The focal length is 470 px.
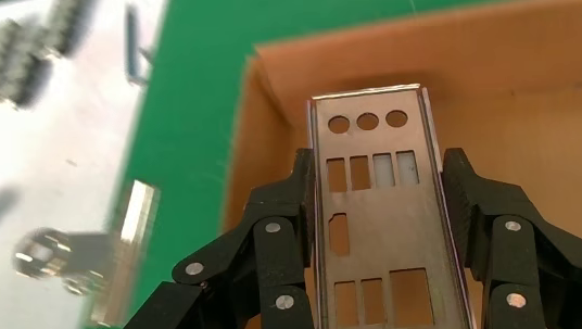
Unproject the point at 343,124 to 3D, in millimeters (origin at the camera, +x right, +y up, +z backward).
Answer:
(20, 15, -177)

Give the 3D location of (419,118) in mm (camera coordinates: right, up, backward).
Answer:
(47, 17, -169)

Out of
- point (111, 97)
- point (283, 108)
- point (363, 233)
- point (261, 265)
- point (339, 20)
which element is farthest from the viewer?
point (111, 97)

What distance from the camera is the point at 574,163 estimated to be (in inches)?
7.56

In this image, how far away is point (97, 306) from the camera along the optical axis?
23.1 cm

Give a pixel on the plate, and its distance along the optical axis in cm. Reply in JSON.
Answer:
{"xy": [374, 213], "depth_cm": 15.3}

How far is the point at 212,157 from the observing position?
0.867 ft

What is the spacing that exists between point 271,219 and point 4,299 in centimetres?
37.9

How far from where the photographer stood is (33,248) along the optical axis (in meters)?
0.262

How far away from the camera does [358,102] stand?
0.579 feet

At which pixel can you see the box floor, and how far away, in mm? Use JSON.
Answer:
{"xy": [581, 169], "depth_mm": 190}

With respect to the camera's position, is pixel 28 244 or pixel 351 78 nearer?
pixel 351 78

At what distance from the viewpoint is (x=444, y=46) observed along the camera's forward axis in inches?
7.92

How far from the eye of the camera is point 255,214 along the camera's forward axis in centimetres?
12.7

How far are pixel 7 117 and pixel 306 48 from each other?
44.6cm

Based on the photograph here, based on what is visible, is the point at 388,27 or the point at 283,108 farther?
the point at 283,108

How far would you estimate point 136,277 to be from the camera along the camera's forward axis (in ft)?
0.792

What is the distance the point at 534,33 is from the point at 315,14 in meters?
0.142

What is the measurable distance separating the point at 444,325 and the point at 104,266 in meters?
0.182
